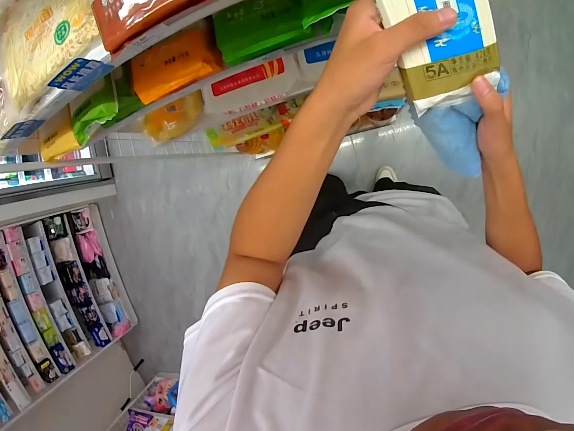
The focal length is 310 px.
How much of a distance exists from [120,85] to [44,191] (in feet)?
5.372

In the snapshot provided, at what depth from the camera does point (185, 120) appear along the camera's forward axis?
70.7 centimetres

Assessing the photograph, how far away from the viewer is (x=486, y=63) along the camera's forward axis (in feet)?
0.640

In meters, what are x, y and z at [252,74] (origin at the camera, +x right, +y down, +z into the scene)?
(-0.080, -0.305, 0.634)

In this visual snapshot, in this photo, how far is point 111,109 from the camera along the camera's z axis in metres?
0.371

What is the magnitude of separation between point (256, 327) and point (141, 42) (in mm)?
296

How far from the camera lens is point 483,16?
17.0cm

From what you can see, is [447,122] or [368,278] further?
[368,278]

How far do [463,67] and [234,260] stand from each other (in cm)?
32.2

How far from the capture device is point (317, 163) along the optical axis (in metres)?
0.289

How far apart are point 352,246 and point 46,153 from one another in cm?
53.2

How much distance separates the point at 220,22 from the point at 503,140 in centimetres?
35.5

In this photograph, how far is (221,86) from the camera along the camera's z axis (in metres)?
0.651

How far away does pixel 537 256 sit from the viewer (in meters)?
0.336

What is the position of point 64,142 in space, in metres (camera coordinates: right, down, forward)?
(-0.380, -0.110, 0.417)

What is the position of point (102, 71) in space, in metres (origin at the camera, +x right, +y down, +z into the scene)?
(-0.208, -0.150, 0.272)

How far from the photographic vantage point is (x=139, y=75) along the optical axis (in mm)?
371

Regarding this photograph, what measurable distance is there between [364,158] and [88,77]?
4.425ft

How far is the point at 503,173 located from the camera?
0.282 metres
